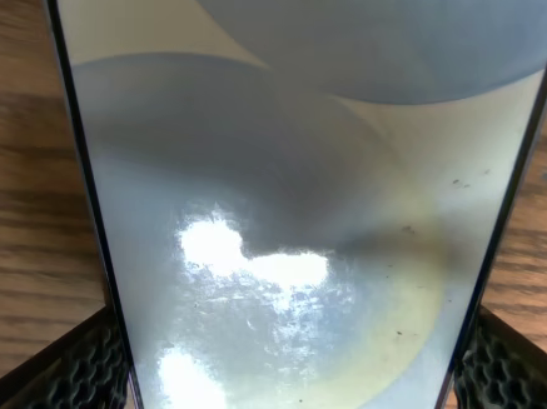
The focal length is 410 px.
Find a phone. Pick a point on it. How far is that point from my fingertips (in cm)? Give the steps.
Where the fingertips would meet: at (271, 328), depth ≈ 9.5 cm
Phone: at (308, 94), depth ≈ 6.6 cm
Forward = object depth − fingertip depth = 6.6 − 9.5 = -2.9 cm
Right of the fingertips ≈ 0.6 cm
Down from the fingertips ≈ -4.8 cm
Total distance = √(forward² + right² + down²) = √((-2.9)² + 0.6² + (-4.8)²) = 5.6 cm
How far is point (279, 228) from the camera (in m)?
0.08
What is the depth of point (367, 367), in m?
0.09
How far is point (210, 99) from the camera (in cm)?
6.7
